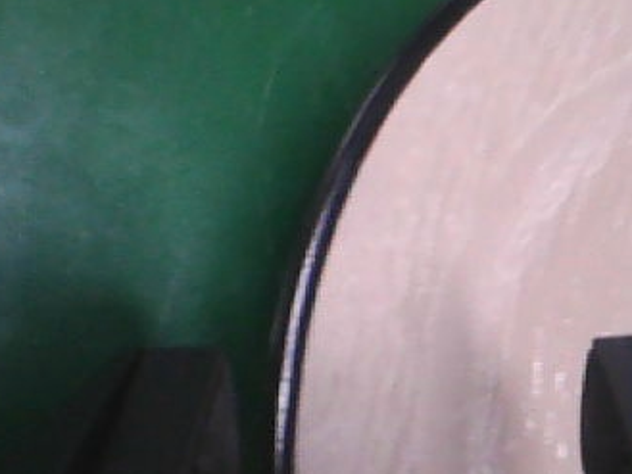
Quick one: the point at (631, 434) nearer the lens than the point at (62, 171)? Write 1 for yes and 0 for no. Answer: 1
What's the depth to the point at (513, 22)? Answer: 17.8 cm
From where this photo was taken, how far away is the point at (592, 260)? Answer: 19.4 cm
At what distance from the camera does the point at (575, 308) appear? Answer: 19.1 cm
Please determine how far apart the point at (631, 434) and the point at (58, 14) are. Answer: 13.7 cm
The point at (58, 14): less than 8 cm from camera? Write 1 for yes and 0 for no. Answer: 0
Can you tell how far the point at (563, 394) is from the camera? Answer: 18.8 cm
